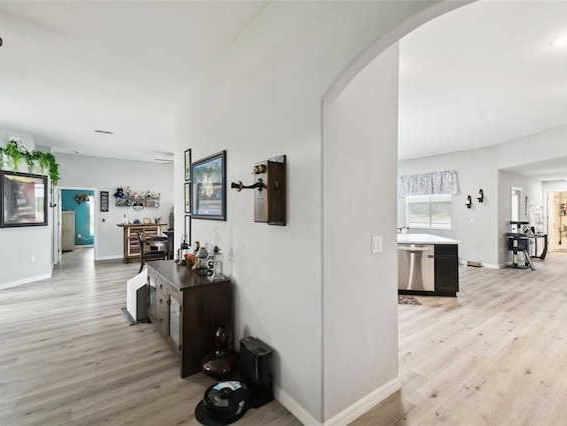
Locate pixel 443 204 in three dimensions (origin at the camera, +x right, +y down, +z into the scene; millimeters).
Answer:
(4446, -234, 7930)

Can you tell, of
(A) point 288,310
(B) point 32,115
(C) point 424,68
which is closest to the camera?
(A) point 288,310

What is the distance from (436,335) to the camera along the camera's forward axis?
318 centimetres

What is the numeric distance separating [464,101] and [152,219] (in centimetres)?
826

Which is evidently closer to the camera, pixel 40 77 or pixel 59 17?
pixel 59 17

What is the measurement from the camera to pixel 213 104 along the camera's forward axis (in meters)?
3.16

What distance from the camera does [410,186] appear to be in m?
8.42

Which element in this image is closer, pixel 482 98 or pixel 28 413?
pixel 28 413

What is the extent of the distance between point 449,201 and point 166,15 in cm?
781

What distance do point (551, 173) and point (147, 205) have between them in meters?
11.5

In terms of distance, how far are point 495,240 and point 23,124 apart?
395 inches

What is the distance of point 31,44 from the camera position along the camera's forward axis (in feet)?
9.04

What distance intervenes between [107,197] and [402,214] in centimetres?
858

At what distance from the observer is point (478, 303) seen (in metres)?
4.27

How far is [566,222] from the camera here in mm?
10375

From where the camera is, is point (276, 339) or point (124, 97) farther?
point (124, 97)

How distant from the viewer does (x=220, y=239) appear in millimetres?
2972

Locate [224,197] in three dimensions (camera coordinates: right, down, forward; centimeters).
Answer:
(-58, -15, 285)

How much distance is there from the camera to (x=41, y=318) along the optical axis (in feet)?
12.6

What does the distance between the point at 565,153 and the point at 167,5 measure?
688 centimetres

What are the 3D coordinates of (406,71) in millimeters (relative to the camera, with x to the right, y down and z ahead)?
(1395, -1594, 3243)

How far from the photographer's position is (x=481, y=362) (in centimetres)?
260

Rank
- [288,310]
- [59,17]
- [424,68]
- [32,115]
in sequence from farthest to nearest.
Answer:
[32,115], [424,68], [59,17], [288,310]
